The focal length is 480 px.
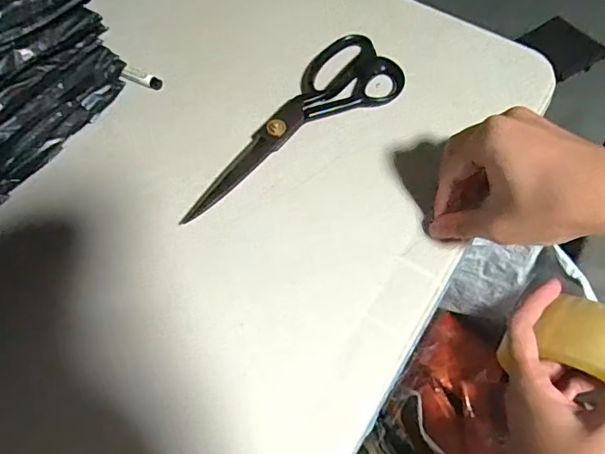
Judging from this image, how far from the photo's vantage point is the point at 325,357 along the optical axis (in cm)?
32.9

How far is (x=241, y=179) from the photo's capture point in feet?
1.282

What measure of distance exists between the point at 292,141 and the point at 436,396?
525 millimetres

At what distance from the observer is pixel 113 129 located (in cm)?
42.6

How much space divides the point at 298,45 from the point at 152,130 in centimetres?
16.6

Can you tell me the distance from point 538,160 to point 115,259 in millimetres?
300

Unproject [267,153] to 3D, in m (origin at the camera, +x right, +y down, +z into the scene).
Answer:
(-0.029, -0.062, 0.399)

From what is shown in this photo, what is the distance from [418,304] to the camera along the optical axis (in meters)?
0.343

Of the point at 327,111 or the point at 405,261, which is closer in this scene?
the point at 405,261

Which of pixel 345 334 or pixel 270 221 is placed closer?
pixel 345 334

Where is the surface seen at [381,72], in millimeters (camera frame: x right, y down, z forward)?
(72, -141, 437)

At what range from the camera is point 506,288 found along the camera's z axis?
2.302ft

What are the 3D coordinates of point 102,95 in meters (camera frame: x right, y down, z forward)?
(-0.176, -0.116, 0.421)

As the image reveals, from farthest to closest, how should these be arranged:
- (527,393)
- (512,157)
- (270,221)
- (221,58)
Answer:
(221,58)
(270,221)
(527,393)
(512,157)

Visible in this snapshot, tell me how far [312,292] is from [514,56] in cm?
30.2

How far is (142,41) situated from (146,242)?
0.206 m

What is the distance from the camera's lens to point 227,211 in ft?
1.244

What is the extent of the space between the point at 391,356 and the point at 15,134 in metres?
0.323

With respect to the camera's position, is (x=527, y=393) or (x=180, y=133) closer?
(x=527, y=393)

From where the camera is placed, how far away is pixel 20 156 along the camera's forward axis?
378 mm

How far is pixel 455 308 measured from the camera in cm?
79.0

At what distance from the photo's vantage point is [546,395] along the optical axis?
1.030 feet

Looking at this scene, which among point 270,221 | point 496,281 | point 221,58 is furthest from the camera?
point 496,281
